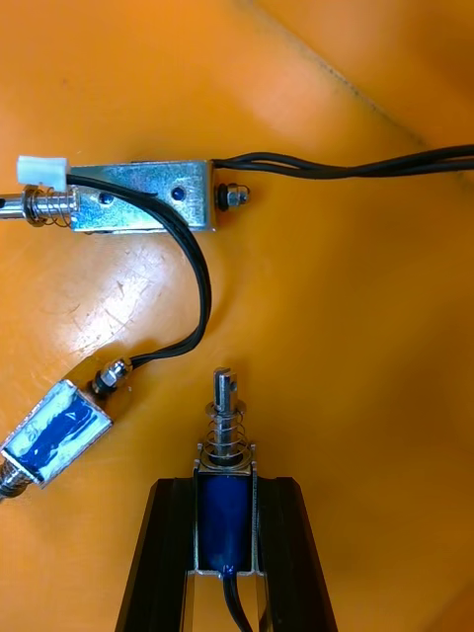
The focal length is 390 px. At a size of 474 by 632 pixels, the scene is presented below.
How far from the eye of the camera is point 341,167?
0.09 m

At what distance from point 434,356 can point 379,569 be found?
6.1cm

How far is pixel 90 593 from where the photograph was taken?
11.5 centimetres

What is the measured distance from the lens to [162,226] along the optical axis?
0.08m

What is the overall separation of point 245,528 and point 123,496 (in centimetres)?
3.7

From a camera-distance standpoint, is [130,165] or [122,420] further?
[122,420]

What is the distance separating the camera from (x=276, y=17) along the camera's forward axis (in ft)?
0.29

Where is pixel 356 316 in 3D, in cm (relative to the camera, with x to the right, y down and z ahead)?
(3.2, 0.2, 9.6)

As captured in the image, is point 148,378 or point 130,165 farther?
point 148,378

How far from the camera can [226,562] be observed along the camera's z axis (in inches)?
3.62

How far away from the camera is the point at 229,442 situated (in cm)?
9.7

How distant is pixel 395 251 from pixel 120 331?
7.2 cm

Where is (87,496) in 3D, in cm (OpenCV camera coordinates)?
(-4.0, 5.4, 11.1)

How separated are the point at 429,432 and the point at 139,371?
0.251 feet

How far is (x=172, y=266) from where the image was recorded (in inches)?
3.88

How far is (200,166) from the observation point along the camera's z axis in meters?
0.08

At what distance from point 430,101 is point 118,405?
0.10 meters

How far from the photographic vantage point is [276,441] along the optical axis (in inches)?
4.06

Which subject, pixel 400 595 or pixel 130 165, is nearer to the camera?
pixel 130 165

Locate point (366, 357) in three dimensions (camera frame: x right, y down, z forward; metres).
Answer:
(0.035, 0.013, 0.097)

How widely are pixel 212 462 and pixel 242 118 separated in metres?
0.08
